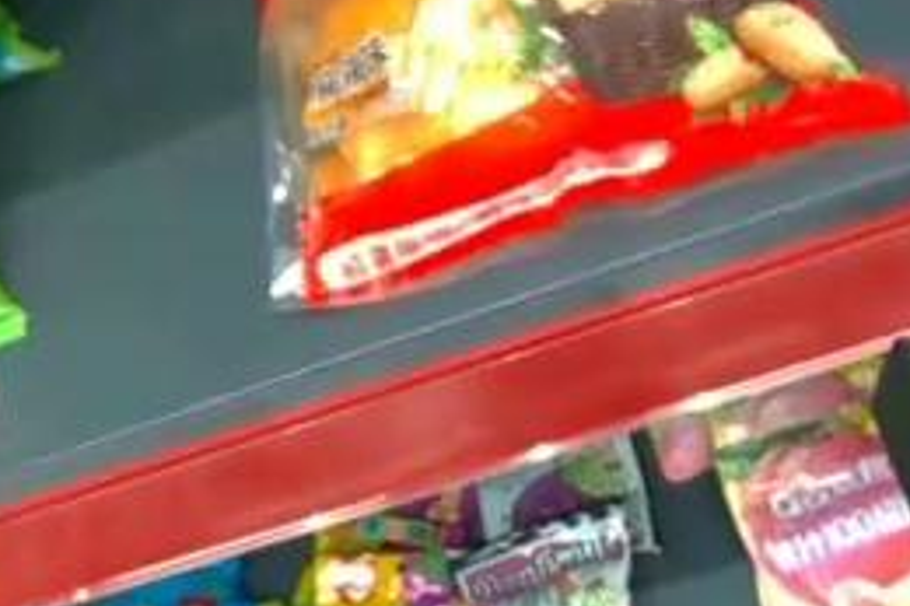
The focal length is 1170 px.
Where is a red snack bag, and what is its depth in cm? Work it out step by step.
Position in the image: (547, 40)
Opposite edges: (269, 43), (810, 8)
Size in the image = sqrt((810 - 269)**2 + (43 - 8)**2) = 542 px
Actual size ~ 15.4 cm
Distance from the camera = focal length * actual size / size in the image = 1170 * 15.4 / 542 = 33.2 cm
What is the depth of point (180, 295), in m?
0.380
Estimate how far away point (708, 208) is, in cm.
32.1
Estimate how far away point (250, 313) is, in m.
0.364
